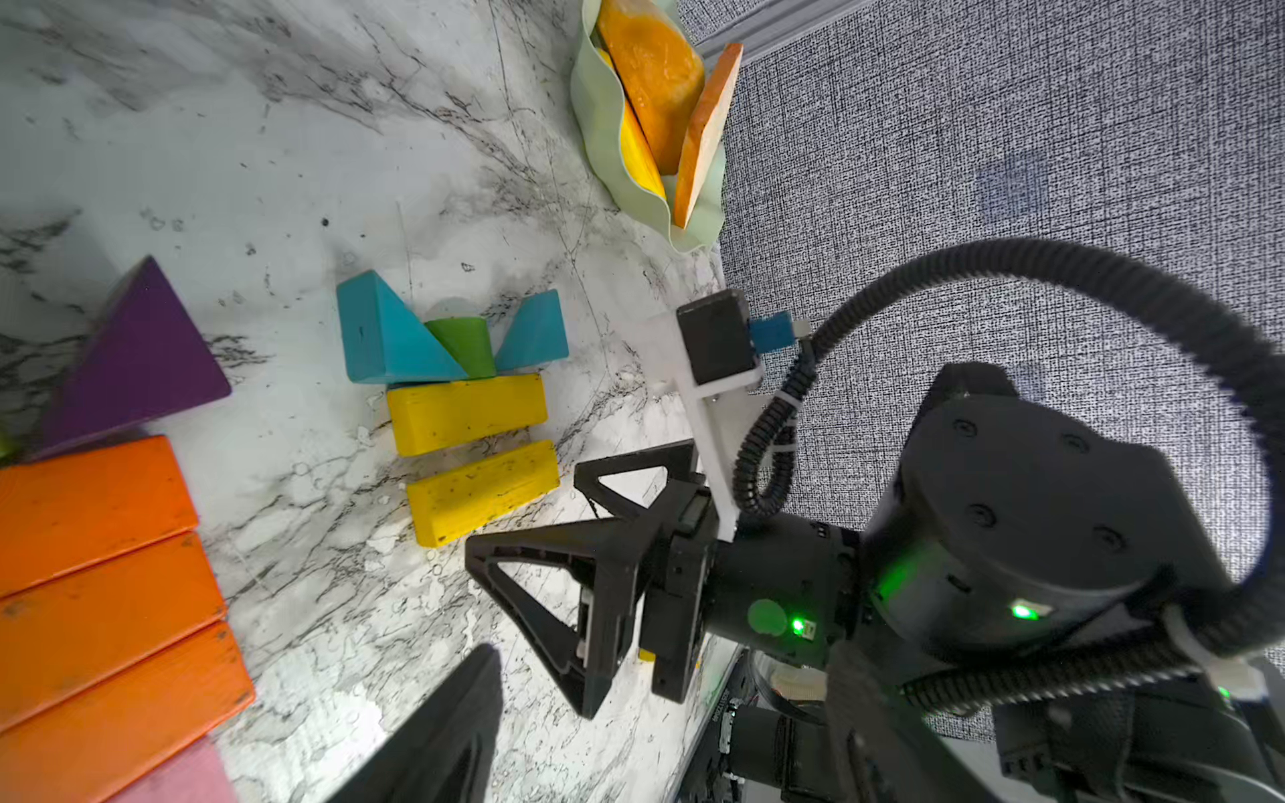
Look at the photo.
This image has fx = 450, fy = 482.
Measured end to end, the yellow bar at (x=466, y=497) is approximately 9 centimeters.
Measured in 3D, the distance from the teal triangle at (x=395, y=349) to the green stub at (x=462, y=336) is 5 centimeters.
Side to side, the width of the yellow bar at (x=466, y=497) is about 3 centimeters.
